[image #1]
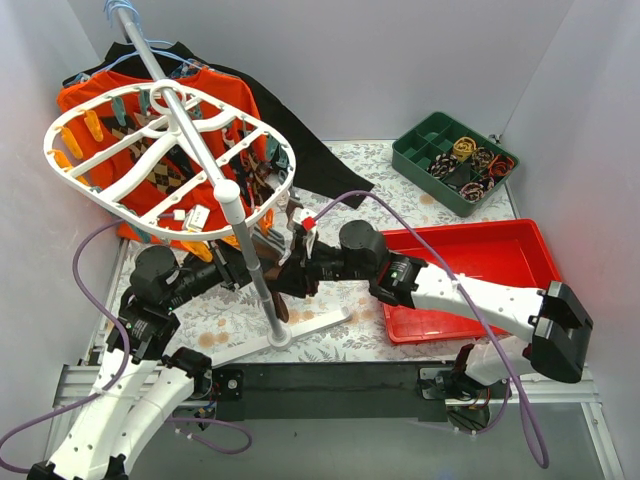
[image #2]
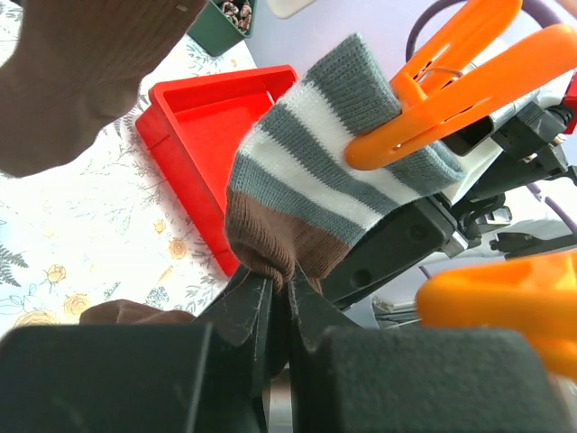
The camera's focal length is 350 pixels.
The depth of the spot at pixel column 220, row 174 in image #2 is 59.5 cm.
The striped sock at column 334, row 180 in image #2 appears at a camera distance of 12.2 cm.
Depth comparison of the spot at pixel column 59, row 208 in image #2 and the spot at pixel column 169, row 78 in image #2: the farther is the spot at pixel column 169, row 78 in image #2.
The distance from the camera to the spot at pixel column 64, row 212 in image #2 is 37.5 cm.
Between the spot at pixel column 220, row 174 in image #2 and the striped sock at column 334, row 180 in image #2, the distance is 49.2 cm.
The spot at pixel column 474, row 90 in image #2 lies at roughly 9.7 cm from the camera.
